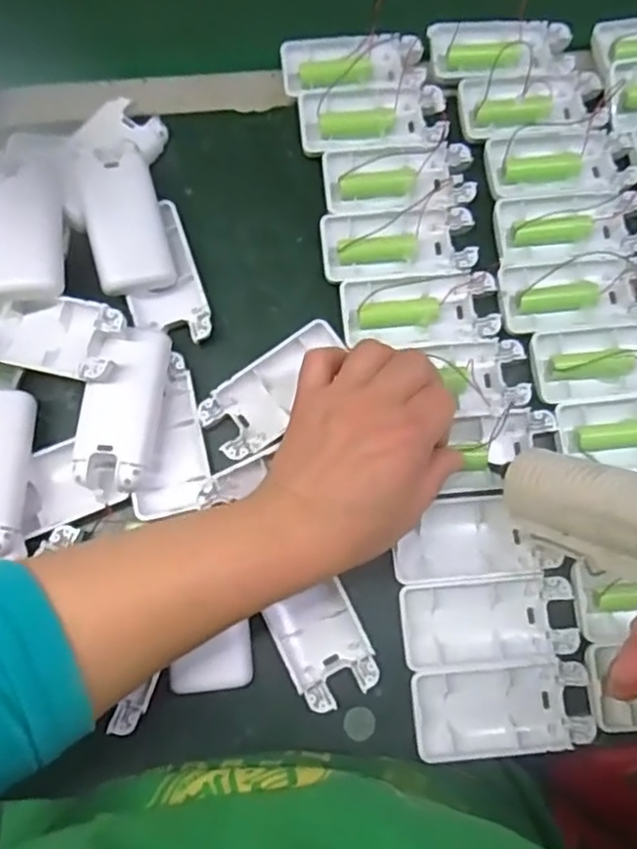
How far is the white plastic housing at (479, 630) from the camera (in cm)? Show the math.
Edges: (403, 647), (578, 631)
Real span ≈ 9.7 cm
Span in pixels = √((578 − 403)² + (647 − 631)²) = 176 px
Focal length ≈ 660 px
Depth = focal length × real span ÷ span in pixels = 660 × 9.7 ÷ 176 = 36.4 cm
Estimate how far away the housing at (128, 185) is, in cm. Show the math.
Edges: (112, 100), (125, 293)
Real span ≈ 11.8 cm
Span in pixels = √((125 − 112)² + (293 − 100)²) = 193 px
Depth = focal length × real span ÷ span in pixels = 660 × 11.8 ÷ 193 = 40.4 cm
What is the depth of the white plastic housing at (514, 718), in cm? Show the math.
Edges: (415, 731), (591, 715)
Real span ≈ 9.5 cm
Span in pixels = √((591 − 415)² + (731 − 715)²) = 177 px
Depth = focal length × real span ÷ span in pixels = 660 × 9.5 ÷ 177 = 35.4 cm
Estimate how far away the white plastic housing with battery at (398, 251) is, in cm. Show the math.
Edges: (322, 259), (477, 247)
Real span ≈ 9.7 cm
Span in pixels = √((477 − 322)² + (259 − 247)²) = 155 px
Depth = focal length × real span ÷ span in pixels = 660 × 9.7 ÷ 155 = 41.3 cm
